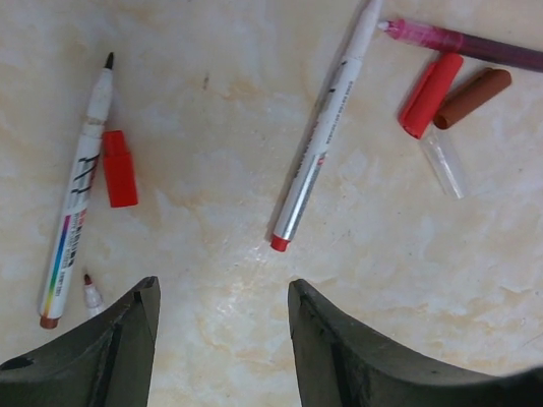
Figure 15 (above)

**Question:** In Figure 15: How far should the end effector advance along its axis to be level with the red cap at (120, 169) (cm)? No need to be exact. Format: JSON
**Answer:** {"result_cm": 6}

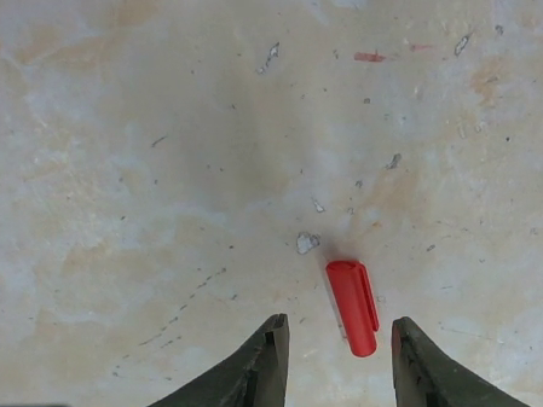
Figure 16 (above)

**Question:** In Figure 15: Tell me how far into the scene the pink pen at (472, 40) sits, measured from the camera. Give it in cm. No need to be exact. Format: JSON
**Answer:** {"result_cm": 19}

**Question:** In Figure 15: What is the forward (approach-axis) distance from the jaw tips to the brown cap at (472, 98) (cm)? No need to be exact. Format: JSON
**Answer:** {"result_cm": 10}

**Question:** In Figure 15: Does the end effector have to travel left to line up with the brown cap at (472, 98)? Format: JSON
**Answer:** {"result": false}

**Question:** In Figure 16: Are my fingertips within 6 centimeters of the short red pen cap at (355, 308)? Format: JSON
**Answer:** {"result": true}

